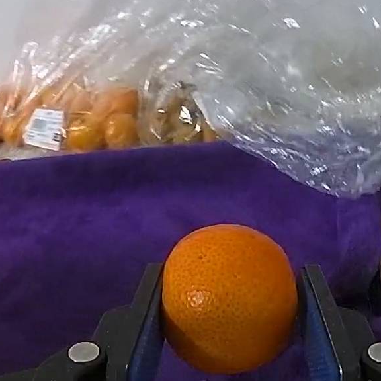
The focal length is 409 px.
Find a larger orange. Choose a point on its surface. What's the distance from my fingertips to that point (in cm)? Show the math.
Where the fingertips would meet: pixel (236, 283), depth ≈ 12.9 cm
Larger orange: pixel (229, 295), depth ≈ 9.5 cm
Ahead = object depth − fingertip depth = 9.5 − 12.9 = -3.4 cm
Right of the fingertips ≈ -0.2 cm
Down from the fingertips ≈ -0.7 cm
Total distance = √(ahead² + right² + down²) = √((-3.4)² + (-0.2)² + (-0.7)²) = 3.5 cm
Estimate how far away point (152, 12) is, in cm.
34.9
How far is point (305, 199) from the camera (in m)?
0.244
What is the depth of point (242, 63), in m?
0.284
